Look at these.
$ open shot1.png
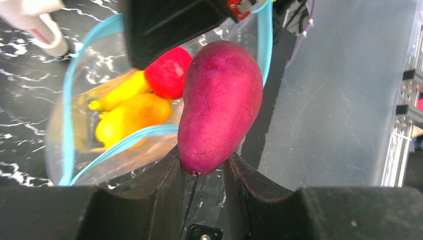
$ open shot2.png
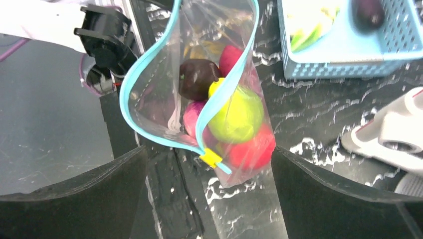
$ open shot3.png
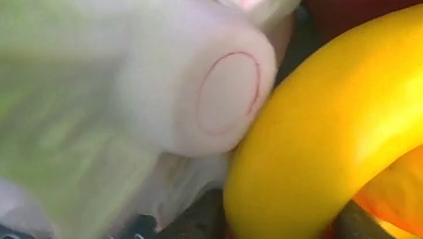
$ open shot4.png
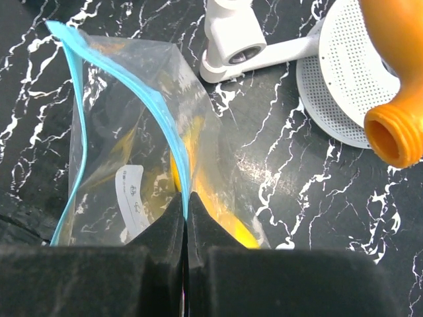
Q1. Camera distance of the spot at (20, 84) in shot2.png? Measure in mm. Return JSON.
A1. {"answer_mm": 515}

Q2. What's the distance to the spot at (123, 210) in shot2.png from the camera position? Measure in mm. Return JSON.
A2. {"answer_mm": 106}

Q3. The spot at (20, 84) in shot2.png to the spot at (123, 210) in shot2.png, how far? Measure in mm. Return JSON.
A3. {"answer_mm": 599}

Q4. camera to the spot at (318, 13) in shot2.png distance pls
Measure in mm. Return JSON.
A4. {"answer_mm": 384}

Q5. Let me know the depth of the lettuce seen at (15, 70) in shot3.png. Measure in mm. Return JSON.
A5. {"answer_mm": 93}

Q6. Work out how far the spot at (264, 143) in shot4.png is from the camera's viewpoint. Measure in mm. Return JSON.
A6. {"answer_mm": 383}

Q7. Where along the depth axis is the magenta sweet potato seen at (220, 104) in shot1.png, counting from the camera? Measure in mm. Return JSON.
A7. {"answer_mm": 110}

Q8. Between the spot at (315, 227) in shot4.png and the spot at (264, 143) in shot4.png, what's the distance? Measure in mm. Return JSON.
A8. {"answer_mm": 128}

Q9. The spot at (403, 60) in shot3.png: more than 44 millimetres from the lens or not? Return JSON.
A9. {"answer": true}

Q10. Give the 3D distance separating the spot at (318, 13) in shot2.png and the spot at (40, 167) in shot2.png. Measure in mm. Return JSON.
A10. {"answer_mm": 616}

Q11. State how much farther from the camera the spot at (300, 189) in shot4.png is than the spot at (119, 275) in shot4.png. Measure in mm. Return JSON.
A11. {"answer_mm": 350}

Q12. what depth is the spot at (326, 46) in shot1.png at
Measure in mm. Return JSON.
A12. {"answer_mm": 536}

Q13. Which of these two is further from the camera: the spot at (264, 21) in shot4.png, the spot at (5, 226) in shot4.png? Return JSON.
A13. {"answer": "spot at (264, 21) in shot4.png"}

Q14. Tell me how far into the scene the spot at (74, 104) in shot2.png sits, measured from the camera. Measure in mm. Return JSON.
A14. {"answer_mm": 478}

